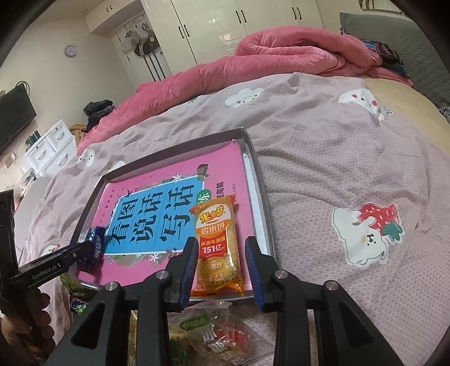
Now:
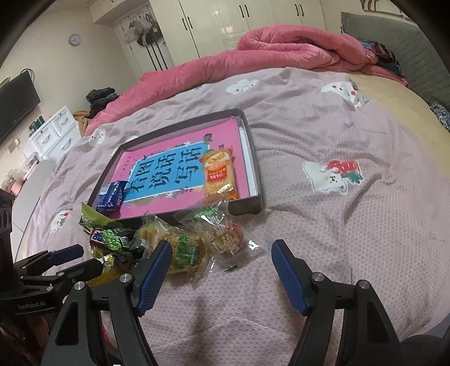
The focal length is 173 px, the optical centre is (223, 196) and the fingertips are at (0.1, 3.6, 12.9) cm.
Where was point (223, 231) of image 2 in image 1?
[222, 349]
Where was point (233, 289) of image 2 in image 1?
out of view
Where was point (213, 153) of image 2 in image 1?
[208, 201]
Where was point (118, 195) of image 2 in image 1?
[96, 246]
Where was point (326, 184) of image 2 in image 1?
[364, 249]
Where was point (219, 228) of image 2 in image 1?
[216, 347]
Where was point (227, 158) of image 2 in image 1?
[228, 215]
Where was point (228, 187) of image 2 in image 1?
[229, 273]
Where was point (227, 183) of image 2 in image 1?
[228, 266]
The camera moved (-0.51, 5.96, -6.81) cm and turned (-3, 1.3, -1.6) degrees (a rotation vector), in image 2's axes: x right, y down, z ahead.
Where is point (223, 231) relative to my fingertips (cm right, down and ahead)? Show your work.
Match in image 1: (222, 349)
Lens distortion: too large to triangulate
Depth by eye ≈ 15.0 cm
Right of the camera = (x - centre x) * depth / focal length = (223 - 223) * 15.0 / 173 = 0.0 cm
Down from the camera = (y - centre y) * depth / focal length = (231 - 196) * 15.0 / 173 = 3.0 cm
From the fingertips = (right, down, depth) - fingertips = (0.0, 3.0, 15.0) - (0.1, 3.6, 12.9) = (-0.1, -0.6, 2.1) cm
Would closing now pinch that exact spot? no
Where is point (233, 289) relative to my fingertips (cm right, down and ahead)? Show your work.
Match in image 1: out of view, so can't triangulate
Depth by eye ≈ 14.5 cm
Right of the camera ≈ 1.0 cm
Down from the camera ≈ 8.6 cm
From the fingertips = (right, down, depth) - fingertips = (1.0, 8.6, 14.5) - (0.1, 3.6, 12.9) = (0.9, 5.0, 1.6) cm
Would closing now pinch that exact spot? no
